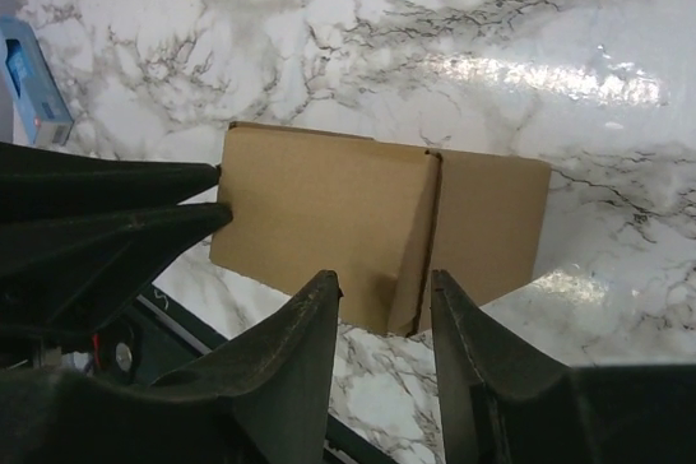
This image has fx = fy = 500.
How far does the camera sit from the box @ (x=379, y=213) (cm)?
around 16.3 centimeters
Length of the box @ (x=379, y=213) (longest side) (cm)?
around 13.8 centimeters
What's the grasp width for the box @ (x=379, y=213) (cm)?
around 6.1 centimeters
